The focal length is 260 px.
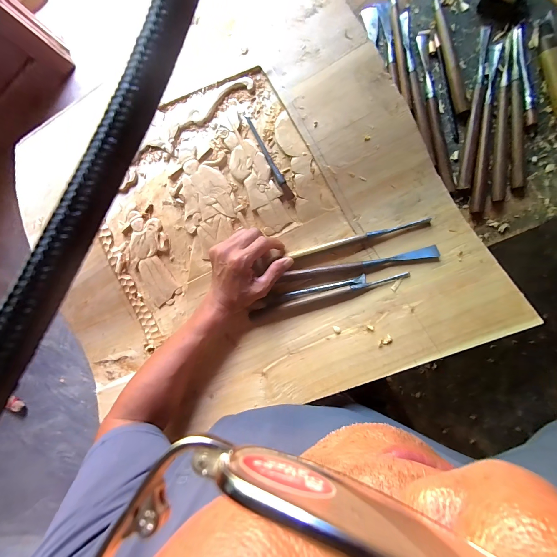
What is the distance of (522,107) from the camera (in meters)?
0.391

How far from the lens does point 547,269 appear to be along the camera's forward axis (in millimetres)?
793

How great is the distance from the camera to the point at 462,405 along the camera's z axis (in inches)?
34.47

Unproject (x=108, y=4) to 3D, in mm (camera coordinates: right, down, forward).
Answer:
(-862, -1383, 1304)

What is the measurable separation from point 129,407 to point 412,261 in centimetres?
46.9

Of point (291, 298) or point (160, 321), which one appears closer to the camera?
point (291, 298)

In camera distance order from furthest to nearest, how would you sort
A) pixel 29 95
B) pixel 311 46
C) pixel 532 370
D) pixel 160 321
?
pixel 29 95, pixel 532 370, pixel 160 321, pixel 311 46

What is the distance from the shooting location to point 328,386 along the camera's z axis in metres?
0.401

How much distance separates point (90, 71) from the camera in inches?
46.38

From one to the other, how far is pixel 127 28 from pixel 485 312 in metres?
1.991

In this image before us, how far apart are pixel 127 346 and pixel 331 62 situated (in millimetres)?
590

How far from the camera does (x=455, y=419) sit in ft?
2.877

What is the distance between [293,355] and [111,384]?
0.377m

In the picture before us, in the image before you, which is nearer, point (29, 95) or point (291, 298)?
point (291, 298)

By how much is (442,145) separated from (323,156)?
0.618ft

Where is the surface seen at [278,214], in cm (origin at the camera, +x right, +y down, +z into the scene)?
(-0.1, -10.4, 42.3)

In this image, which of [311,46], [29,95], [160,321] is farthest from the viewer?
[29,95]

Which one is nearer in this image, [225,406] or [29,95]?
[225,406]

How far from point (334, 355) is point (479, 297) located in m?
0.216

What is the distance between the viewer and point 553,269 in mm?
772

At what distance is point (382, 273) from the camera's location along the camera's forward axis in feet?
1.317

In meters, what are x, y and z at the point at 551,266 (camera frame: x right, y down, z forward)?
(0.807, -0.036, 0.780)

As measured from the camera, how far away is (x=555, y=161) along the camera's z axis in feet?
1.285
